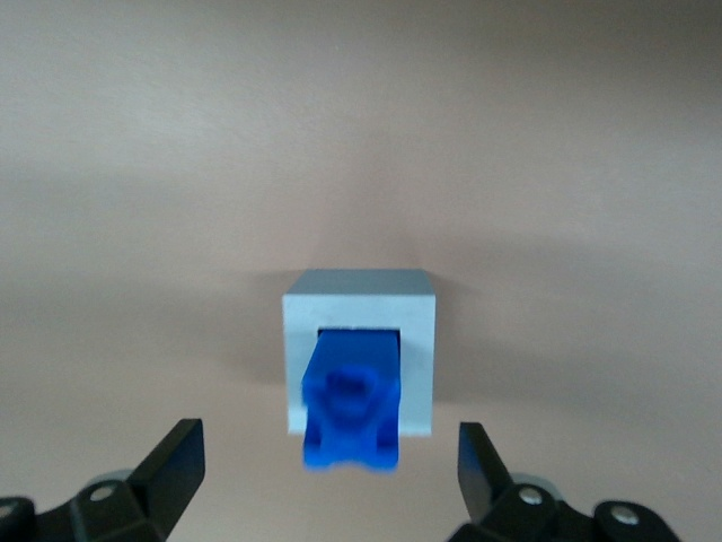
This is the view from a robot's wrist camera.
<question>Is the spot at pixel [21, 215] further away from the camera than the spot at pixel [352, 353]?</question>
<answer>yes</answer>
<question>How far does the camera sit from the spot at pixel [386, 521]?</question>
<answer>It's 15.0 inches away.</answer>
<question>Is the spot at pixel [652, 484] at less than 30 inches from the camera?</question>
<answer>yes</answer>
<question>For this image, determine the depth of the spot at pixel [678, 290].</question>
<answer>Estimated at 13.2 inches.</answer>
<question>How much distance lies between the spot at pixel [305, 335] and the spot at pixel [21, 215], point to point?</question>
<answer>10.4 inches or so.</answer>
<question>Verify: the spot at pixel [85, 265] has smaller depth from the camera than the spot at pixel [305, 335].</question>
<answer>no</answer>
